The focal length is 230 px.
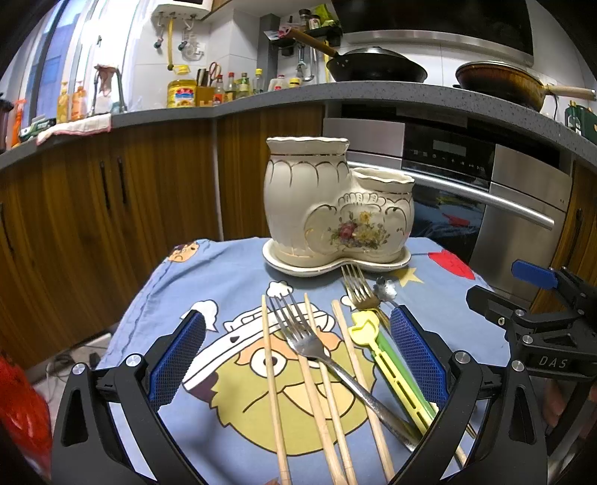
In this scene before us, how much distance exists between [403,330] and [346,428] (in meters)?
0.08

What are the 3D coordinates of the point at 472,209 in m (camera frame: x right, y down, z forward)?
(0.348, -0.074, 0.362)

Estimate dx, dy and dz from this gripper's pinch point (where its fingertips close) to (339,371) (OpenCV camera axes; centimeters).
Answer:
(2.9, 5.4, 1.4)

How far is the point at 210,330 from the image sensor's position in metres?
0.18

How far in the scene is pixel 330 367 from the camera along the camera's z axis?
14.9 cm

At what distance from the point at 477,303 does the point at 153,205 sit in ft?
2.75

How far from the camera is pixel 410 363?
0.08 m

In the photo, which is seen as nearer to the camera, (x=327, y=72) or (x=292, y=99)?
(x=292, y=99)

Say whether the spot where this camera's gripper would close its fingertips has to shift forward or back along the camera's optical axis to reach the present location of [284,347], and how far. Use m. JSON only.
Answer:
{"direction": "forward", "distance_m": 0.043}

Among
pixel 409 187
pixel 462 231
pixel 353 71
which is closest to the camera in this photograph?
pixel 409 187

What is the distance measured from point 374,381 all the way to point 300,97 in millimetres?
565

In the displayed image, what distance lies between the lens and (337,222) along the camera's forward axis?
0.22 m

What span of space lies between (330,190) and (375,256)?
0.10 m

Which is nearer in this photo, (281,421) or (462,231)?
(281,421)

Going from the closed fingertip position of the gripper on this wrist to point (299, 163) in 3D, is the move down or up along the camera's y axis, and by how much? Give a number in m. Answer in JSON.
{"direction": "up", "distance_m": 0.109}

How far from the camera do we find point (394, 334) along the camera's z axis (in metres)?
0.10

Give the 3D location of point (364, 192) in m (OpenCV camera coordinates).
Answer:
(0.067, -0.055, 0.222)

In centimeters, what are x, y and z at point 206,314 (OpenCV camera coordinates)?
(-8.6, 6.4, 19.7)

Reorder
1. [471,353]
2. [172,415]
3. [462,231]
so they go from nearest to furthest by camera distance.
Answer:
[172,415] < [471,353] < [462,231]

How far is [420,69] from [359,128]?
39.1 centimetres

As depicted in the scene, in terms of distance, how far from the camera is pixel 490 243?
341 mm

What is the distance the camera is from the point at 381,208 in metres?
0.22

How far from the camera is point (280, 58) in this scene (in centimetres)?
103.1

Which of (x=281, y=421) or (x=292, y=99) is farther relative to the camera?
(x=292, y=99)

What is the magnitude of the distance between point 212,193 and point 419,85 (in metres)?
0.79

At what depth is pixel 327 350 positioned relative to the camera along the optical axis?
6.73 inches

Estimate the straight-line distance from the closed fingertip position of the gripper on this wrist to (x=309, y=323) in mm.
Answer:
79
